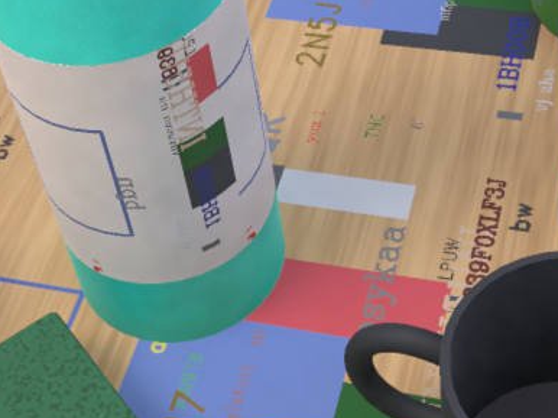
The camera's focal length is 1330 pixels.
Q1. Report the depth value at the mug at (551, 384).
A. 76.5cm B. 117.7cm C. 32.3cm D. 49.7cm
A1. D

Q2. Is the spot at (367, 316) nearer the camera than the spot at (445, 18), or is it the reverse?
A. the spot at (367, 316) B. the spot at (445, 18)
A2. A

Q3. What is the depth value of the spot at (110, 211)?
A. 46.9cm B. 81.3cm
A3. A

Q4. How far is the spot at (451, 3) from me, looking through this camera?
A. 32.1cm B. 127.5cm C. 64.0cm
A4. C

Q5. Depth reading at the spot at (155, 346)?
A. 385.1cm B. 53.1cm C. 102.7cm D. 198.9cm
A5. B

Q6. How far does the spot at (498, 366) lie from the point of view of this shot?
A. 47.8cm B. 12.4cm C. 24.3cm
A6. A

